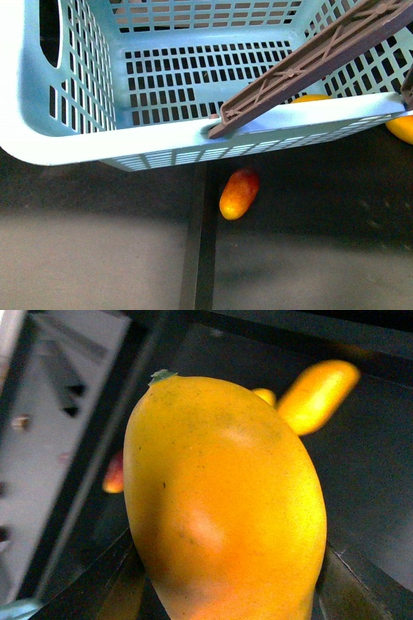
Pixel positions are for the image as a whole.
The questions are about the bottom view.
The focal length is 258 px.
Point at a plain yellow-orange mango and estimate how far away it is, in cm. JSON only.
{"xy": [226, 504], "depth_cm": 6.7}
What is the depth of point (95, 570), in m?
0.07
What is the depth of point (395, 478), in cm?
33.5
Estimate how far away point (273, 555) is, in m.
0.07
